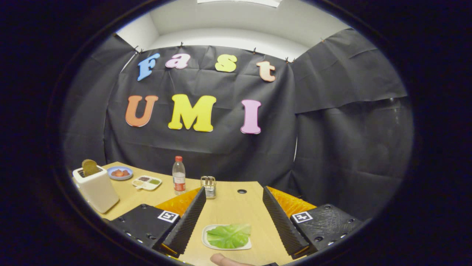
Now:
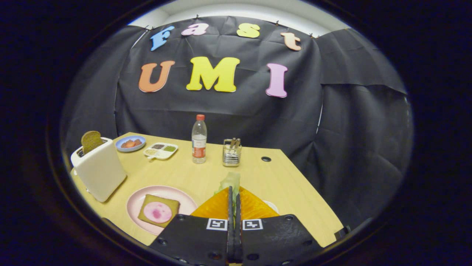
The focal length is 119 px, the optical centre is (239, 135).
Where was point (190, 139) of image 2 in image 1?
[171, 175]
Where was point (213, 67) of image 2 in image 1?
[192, 106]
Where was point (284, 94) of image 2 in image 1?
[258, 131]
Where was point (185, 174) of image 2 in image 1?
hidden
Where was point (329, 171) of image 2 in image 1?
[310, 195]
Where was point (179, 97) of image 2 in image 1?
[162, 134]
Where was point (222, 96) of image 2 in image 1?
[200, 135]
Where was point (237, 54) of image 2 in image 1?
[214, 92]
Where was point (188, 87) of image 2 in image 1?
[169, 125]
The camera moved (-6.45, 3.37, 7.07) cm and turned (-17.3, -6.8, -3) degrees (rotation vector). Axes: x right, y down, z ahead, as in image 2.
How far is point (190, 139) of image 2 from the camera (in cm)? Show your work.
In image 1: (171, 175)
Lens distortion: too large to triangulate
Depth by eye: about 83.4 cm
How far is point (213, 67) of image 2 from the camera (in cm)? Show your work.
In image 1: (192, 106)
Lens distortion: too large to triangulate
Depth by eye: about 71.2 cm
